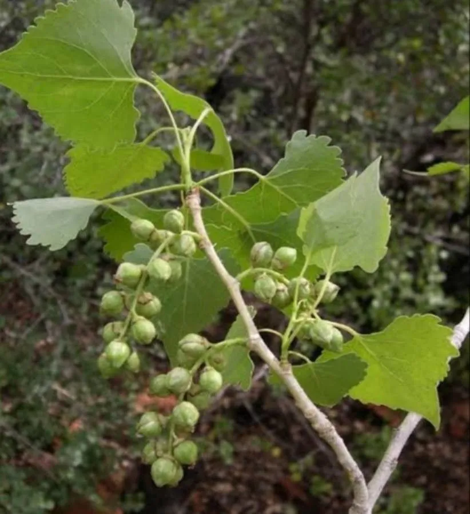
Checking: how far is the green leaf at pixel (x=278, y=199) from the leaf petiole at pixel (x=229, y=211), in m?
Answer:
0.03 m.
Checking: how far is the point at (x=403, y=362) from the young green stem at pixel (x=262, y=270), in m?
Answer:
0.07 m.
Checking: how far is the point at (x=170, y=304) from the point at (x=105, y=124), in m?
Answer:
0.07 m.
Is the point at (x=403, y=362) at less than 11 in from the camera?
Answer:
No.
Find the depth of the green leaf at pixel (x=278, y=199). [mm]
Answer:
506 mm.
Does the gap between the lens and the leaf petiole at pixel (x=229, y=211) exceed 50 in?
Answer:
No.
